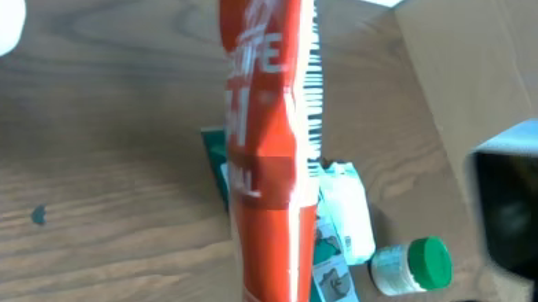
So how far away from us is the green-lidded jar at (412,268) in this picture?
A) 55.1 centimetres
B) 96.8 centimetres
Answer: A)
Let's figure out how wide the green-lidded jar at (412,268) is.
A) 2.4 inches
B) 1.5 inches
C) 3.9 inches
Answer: A)
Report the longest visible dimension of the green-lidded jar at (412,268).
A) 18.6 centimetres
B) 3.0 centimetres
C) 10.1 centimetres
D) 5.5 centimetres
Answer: C)
